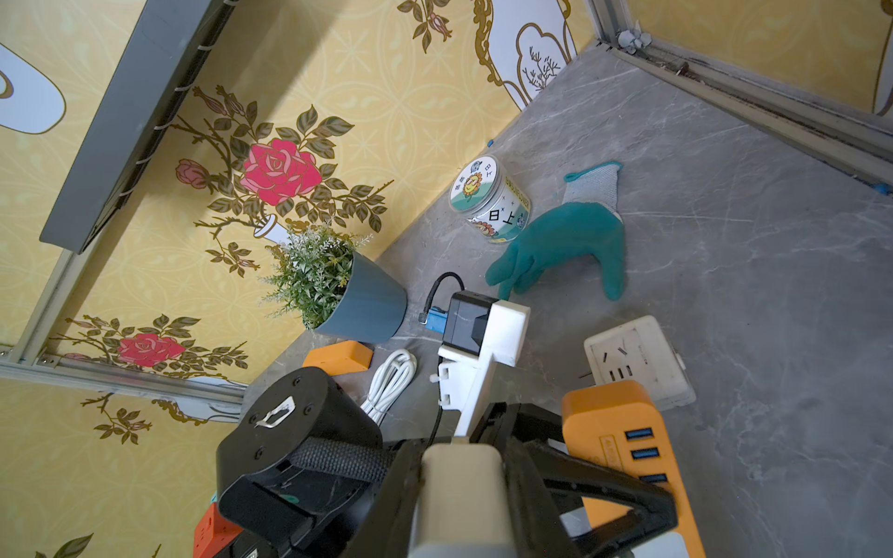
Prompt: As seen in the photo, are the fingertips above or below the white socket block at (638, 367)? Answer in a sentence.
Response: The fingertips appear below the white socket block at (638, 367) in the photo.

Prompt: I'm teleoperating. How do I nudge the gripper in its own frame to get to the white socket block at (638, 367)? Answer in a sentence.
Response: Measured from the fingertips in the end effector's frame, the white socket block at (638, 367) lies 13.5 cm right, 7.0 cm down and 12.0 cm forward.

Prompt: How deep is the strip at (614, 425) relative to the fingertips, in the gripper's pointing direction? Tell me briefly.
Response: Looks like 4.3 cm.

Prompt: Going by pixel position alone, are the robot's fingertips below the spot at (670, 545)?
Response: No.

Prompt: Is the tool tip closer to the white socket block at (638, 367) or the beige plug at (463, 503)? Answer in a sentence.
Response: It would be the beige plug.

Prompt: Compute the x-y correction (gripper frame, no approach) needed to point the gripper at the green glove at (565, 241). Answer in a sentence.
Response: The in-plane displacement from the gripper axis to the green glove at (565, 241) amounts to 11.9 cm right and 3.0 cm down.

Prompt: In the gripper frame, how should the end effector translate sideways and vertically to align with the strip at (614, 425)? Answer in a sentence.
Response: Aligning the claw with the strip at (614, 425) in the gripper's own frame takes 7.5 cm right and 3.7 cm down.

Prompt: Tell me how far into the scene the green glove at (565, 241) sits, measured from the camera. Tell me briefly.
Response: Estimated at 34.3 cm.

